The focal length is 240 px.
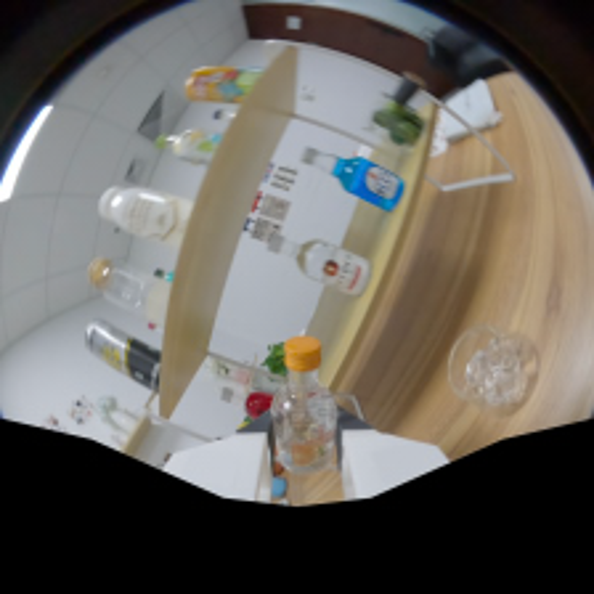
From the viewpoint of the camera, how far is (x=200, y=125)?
5.422 ft

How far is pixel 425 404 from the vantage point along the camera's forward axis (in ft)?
0.840

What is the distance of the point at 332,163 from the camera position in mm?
190

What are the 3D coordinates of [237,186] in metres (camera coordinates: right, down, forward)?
(-0.067, -0.126, 0.234)

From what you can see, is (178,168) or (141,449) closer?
(141,449)

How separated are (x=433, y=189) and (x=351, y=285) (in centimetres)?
38.1

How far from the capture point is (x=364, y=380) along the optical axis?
0.449 metres

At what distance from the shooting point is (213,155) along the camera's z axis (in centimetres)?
15.8

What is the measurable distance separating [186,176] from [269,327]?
168.0 cm

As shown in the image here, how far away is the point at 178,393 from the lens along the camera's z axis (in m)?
0.274

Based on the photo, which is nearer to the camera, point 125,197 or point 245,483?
point 245,483

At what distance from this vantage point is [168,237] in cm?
18.8

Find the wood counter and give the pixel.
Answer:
(531, 226)

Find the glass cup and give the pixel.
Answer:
(491,367)

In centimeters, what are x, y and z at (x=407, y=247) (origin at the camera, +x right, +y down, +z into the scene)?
(24.2, -11.2, 46.3)

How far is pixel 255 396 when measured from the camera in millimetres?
254

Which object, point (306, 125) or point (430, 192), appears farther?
point (306, 125)

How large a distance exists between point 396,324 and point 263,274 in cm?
173.4

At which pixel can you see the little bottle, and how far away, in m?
[306, 422], 0.097 m

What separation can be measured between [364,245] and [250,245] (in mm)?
1844
